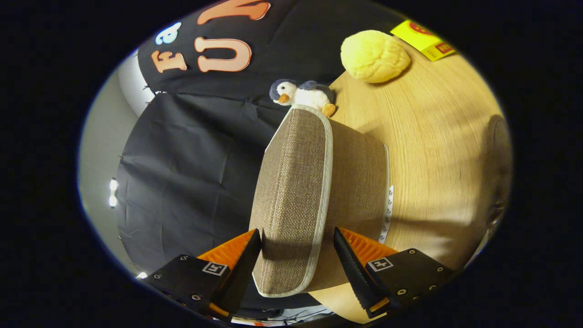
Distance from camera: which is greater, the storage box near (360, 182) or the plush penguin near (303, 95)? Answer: The plush penguin lies farther out.
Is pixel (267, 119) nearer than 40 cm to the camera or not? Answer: no
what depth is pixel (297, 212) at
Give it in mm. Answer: Maybe 130 mm.
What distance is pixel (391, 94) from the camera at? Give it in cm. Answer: About 22.8 cm from the camera.
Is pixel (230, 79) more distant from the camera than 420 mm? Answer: yes
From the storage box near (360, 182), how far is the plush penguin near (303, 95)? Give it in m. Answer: About 0.369 m, straight-line.
